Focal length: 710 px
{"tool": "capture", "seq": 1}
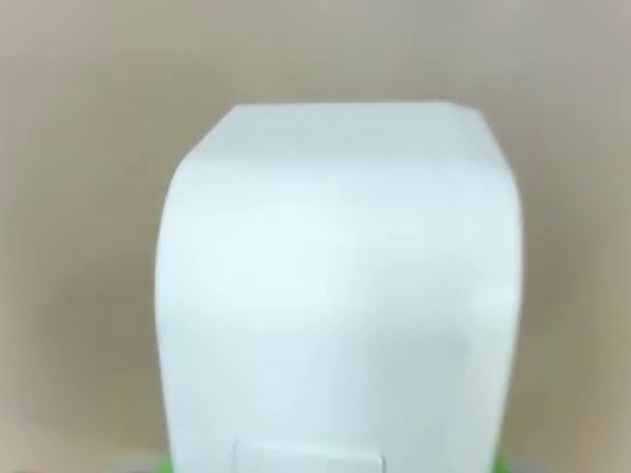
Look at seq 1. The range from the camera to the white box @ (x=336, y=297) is 8.2 centimeters.
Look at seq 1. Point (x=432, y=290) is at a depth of 8.1 centimeters.
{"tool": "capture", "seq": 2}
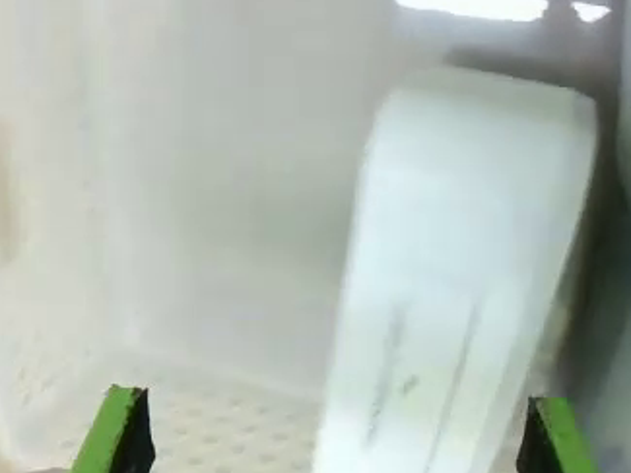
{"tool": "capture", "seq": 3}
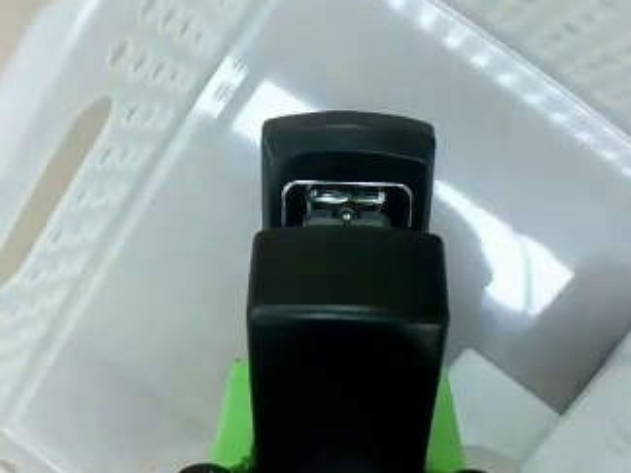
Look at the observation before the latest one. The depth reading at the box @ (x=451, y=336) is 17.5 centimeters.
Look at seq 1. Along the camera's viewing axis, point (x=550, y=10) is 17.3 centimeters out.
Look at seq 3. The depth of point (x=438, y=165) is 18.3 centimeters.
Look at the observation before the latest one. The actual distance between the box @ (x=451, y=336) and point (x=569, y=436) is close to 5.9 centimeters.
